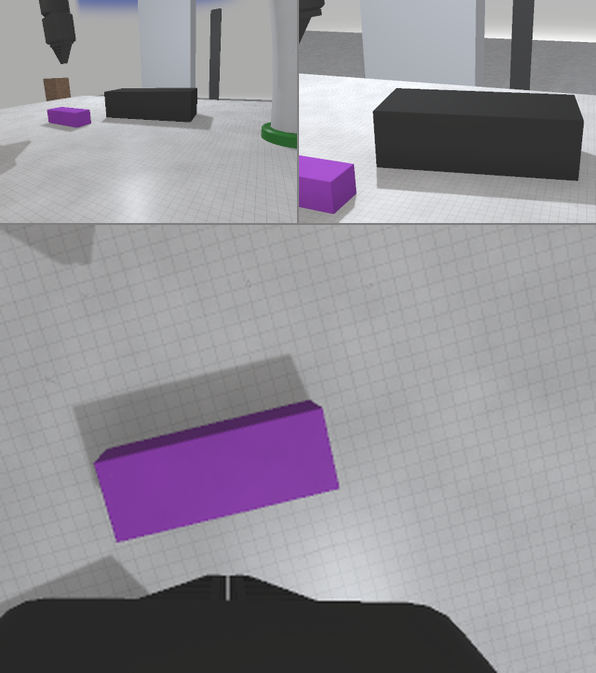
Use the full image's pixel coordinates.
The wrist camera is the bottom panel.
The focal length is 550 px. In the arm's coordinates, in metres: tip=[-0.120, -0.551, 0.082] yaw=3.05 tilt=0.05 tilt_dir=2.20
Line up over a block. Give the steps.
Block: at (216, 469)
Where the gripper would land: (220, 488)
Gap right in the image ≈ -0.002 m
Gap up in the image ≈ 0.010 m
Image right, in the arm's axes = (cos(yaw), sin(yaw)) = (cos(3.05), sin(3.05)) = (-0.996, 0.091)
Image up, in the arm's axes = (-sin(yaw), cos(yaw)) = (-0.091, -0.996)
Move = gap right × image right + gap up × image up = -0.002 × (-0.996, 0.091) + 0.010 × (-0.091, -0.996) = (0.001, -0.010) m
Target = tip + move = (-0.120, -0.551) + (0.001, -0.010) = (-0.119, -0.561) m
Distance to move = √(0.001² + (-0.010)²) = 0.010 m
Lined up already (within 0.02 m)? 0.010 < 0.02, so yes
